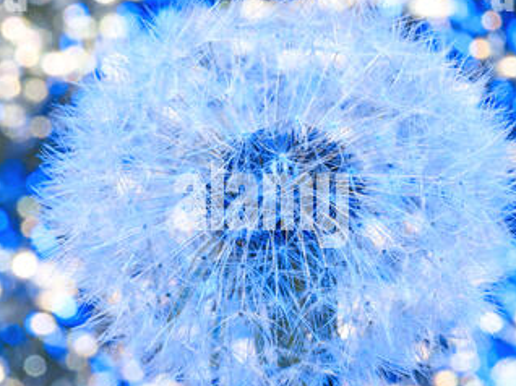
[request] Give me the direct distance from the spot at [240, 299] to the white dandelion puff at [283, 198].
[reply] 0.011 m
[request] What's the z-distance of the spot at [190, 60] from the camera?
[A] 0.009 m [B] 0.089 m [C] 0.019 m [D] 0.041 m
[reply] [B]
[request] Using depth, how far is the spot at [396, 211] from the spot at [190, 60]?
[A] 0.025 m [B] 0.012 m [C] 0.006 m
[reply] [A]
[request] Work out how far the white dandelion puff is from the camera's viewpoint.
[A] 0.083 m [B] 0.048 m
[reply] [A]
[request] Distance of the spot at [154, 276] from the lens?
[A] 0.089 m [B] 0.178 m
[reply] [A]
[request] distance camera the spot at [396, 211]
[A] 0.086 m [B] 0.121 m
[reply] [A]
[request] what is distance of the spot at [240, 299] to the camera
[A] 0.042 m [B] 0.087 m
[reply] [B]
